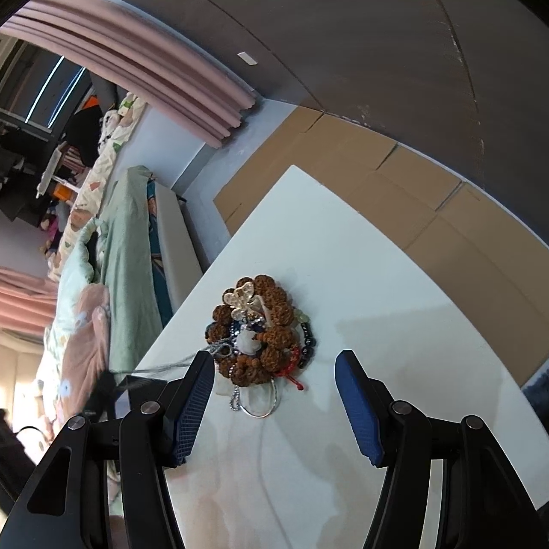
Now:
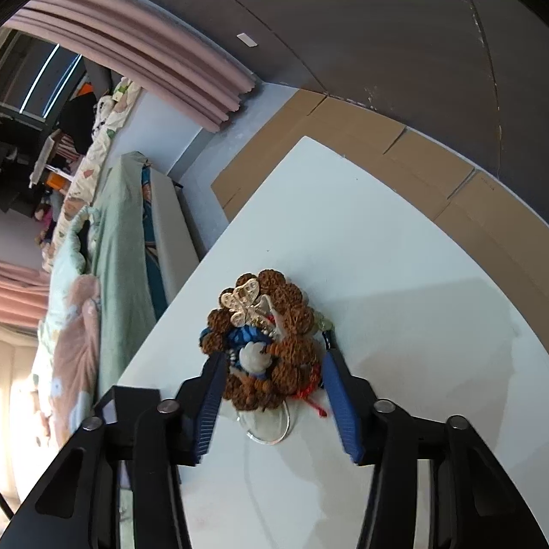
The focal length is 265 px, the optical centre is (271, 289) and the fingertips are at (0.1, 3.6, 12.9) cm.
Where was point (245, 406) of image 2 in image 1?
[240, 381]
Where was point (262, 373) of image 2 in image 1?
[253, 354]
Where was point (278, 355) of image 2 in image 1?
[265, 341]
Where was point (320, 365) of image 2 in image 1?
[299, 350]
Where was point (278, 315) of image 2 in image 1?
[268, 311]
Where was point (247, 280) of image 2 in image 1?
[245, 283]
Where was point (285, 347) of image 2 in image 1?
[270, 334]
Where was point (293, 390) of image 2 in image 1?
[276, 368]
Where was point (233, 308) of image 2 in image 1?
[233, 305]
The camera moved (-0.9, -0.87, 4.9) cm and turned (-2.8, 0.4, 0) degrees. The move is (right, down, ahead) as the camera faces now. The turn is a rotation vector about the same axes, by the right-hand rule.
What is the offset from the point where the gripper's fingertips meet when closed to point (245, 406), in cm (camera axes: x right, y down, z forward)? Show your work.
In image 1: (240, 381)
Lens distortion: too large to triangulate
Depth by eye ≈ 14.9 cm
Right of the camera ≈ -1.6 cm
Down from the camera ≈ 7.1 cm
From the fingertips = (right, down, depth) − fingertips = (-1.6, 7.1, 14.9) − (0.1, 3.6, 12.9) = (-1.7, 3.5, 2.0) cm
Between the fingers? no
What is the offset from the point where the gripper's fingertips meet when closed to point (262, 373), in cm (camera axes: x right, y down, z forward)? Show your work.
In image 1: (253, 354)
Lens distortion: small
With the camera's turn undone = (253, 354) rotated by (2.8, -0.4, 0) degrees = (251, 340)
Disparity in y = 340 − 373 = -33 px
Pixels from centre = 340 − 289 = 51 px
Depth = (focal length × move down − pixels from centre × move ahead) / disparity = (265 × (-0.87) − 51 × 4.9) / (-33) = (-230.55 − 249.9) / (-33) = -480.45 / (-33) = 14.6 cm
Right of the camera = (x − centre x) × depth / focal length = (262 − 271) × 14.6 / 265 = -0.5 cm
Down from the camera = (y − centre y) × depth / focal length = (373 − 289) × 14.6 / 265 = 4.6 cm
From the fingertips = (right, down, depth) − fingertips = (-0.5, 4.6, 14.6) − (0.1, 3.6, 12.9) = (-0.6, 1.0, 1.7) cm
Between the fingers? maybe
